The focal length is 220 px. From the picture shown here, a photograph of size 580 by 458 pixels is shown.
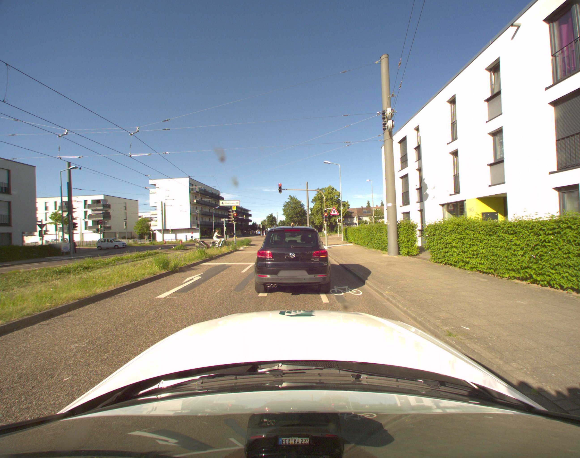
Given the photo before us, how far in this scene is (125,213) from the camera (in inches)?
2615

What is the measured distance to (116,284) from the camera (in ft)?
19.4

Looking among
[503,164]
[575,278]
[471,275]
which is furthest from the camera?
[503,164]

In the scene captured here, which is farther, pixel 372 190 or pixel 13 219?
pixel 372 190

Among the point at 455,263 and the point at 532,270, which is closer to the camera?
the point at 532,270

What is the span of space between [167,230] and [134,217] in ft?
66.6

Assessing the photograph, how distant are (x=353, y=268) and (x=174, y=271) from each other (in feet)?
21.7

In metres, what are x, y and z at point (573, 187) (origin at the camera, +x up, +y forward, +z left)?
(1.26, 6.90, -8.89)

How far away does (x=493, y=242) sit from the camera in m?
5.71

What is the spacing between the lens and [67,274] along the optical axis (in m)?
9.09

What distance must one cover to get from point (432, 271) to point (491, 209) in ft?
22.2

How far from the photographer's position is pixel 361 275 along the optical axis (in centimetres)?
676

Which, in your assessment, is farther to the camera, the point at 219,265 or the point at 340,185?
the point at 340,185

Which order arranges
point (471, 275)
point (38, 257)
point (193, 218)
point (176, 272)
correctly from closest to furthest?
1. point (471, 275)
2. point (176, 272)
3. point (38, 257)
4. point (193, 218)

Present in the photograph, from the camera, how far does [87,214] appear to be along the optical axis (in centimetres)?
5919

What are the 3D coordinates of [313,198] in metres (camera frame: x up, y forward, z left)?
(6.80, 50.72, -4.57)

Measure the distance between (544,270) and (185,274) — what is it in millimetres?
9745

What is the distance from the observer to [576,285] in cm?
413

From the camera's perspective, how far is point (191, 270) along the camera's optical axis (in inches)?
331

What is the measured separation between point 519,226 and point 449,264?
310 cm

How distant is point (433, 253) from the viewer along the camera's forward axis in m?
8.30

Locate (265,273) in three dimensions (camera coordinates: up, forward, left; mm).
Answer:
(-1007, 4873, 644)

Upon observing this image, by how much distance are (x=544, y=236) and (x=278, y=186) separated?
1679cm
